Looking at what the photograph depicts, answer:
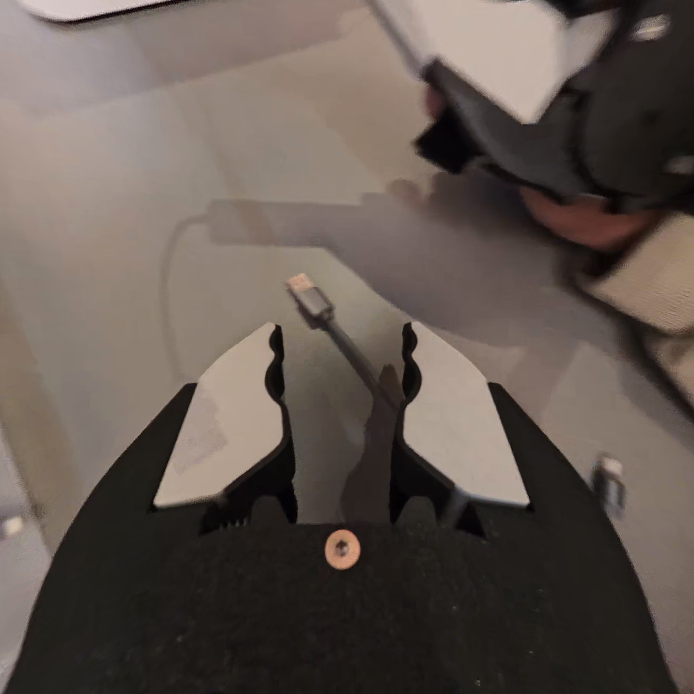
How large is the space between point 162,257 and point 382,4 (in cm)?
15.4

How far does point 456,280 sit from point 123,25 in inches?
11.22

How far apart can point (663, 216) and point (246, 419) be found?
8.63 inches

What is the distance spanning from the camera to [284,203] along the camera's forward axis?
186 millimetres

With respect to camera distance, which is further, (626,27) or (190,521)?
(626,27)

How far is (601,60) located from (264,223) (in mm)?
161

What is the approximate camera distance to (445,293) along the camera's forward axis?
0.612 feet

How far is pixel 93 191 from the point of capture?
17.4cm

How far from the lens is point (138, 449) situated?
0.070m

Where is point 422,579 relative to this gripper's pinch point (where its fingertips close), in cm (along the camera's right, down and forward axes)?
(1.3, 4.6, -9.7)

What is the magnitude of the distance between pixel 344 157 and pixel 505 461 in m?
0.206

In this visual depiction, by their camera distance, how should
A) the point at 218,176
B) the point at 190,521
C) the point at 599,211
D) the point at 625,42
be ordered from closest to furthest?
the point at 190,521, the point at 625,42, the point at 599,211, the point at 218,176

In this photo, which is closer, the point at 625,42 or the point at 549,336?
the point at 625,42

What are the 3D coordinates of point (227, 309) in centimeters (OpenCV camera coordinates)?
(-6.9, -2.2, 17.0)

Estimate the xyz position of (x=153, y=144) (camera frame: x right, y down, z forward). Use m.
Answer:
(-0.123, -0.128, 0.184)

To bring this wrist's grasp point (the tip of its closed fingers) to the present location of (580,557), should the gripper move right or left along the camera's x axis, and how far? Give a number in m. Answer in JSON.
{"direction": "right", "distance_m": 0.043}

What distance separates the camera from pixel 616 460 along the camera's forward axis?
0.580ft

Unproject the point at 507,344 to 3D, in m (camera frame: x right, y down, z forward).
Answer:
(0.101, -0.002, 0.184)

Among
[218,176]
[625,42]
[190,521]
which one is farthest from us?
[218,176]

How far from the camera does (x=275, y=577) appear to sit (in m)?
0.046

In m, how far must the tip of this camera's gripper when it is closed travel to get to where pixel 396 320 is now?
0.049

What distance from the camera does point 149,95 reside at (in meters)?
0.191

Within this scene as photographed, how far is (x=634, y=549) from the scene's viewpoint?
0.550 ft

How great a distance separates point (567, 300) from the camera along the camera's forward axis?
19.5 centimetres

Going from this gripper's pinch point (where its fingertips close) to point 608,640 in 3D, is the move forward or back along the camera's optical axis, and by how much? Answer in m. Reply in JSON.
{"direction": "back", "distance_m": 0.100}

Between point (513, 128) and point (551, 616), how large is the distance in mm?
132

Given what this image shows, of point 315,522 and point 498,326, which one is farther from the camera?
point 498,326
